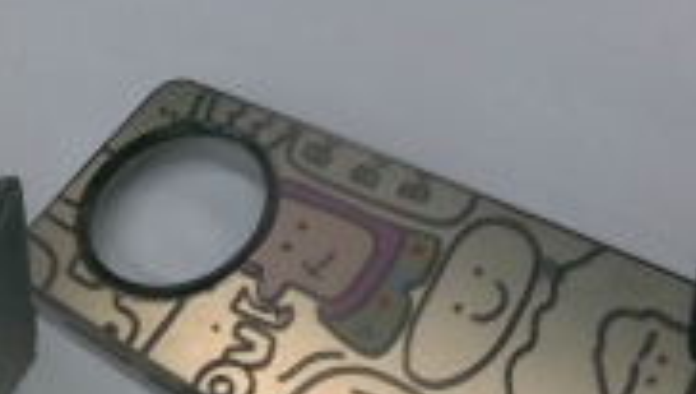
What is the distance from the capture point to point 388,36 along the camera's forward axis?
0.860 ft

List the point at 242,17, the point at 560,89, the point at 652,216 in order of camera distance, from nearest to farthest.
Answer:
the point at 652,216 < the point at 560,89 < the point at 242,17

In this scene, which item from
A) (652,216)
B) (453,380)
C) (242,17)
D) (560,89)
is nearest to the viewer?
(453,380)

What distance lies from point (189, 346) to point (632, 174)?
0.121m

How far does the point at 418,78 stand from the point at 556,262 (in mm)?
78

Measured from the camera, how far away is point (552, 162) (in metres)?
0.226

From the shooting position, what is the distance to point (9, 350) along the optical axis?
3.46 inches

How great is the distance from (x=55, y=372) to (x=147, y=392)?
2.6 cm

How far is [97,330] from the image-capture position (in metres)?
0.203

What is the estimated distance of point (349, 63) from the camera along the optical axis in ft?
0.846

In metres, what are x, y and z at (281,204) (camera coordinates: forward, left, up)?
(0.216, 0.018, -0.002)

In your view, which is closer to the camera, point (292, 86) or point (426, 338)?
point (426, 338)

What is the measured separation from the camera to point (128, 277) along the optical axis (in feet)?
0.727

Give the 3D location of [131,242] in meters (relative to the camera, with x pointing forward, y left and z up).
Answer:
(0.228, 0.060, -0.013)

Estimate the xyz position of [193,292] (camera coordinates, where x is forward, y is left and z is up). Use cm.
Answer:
(20.4, 3.9, -2.4)

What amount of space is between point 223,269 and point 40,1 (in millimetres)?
152

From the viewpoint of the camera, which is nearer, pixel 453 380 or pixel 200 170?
pixel 453 380

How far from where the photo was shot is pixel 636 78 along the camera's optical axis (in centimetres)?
23.9

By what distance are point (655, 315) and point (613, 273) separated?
0.042 feet

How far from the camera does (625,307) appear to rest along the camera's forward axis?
18.8cm

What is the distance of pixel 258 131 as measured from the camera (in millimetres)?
232

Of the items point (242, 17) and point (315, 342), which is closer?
point (315, 342)
